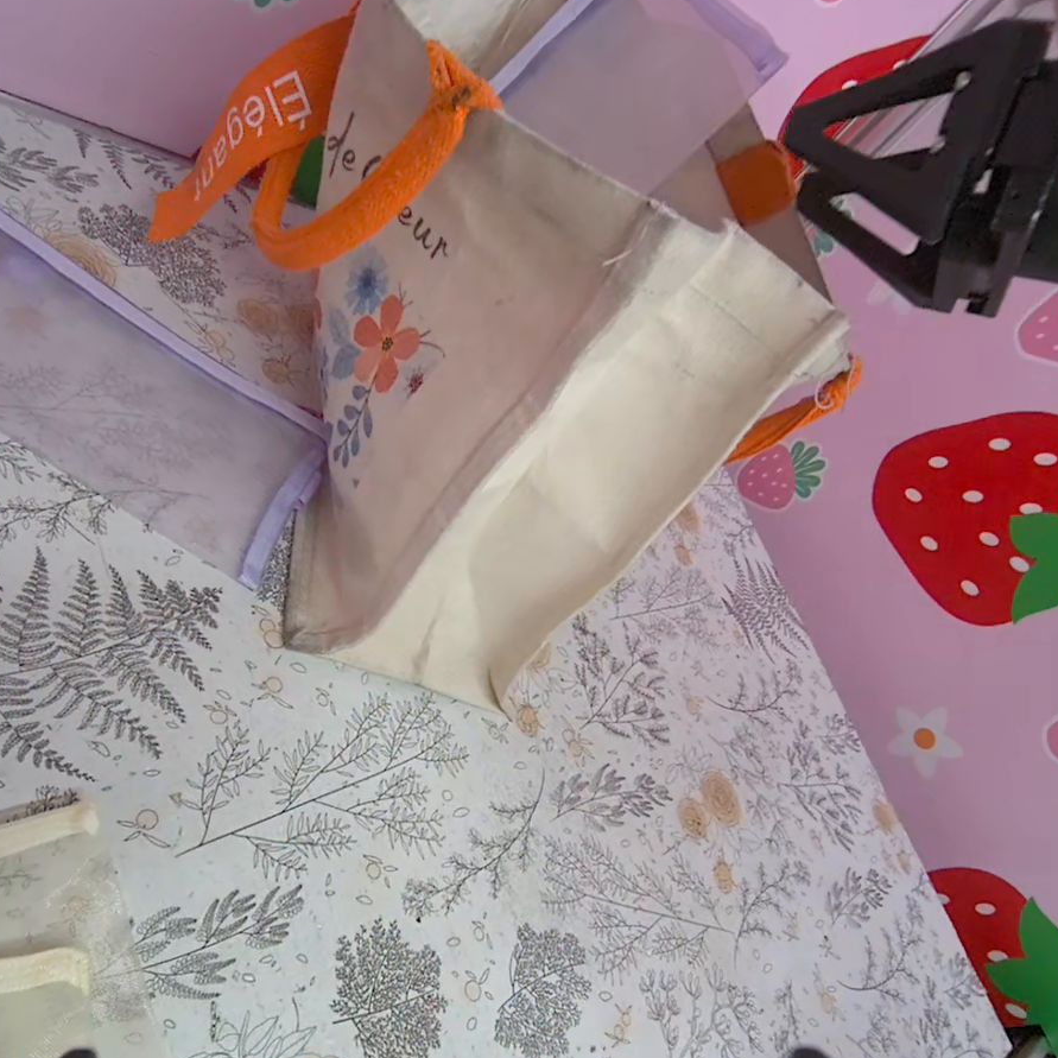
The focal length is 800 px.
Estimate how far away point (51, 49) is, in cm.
45.3
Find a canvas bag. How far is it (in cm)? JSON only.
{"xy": [564, 335], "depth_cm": 29.9}
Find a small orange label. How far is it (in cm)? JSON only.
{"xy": [279, 107], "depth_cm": 38.6}
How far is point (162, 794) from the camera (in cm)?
33.8
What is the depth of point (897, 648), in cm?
73.3
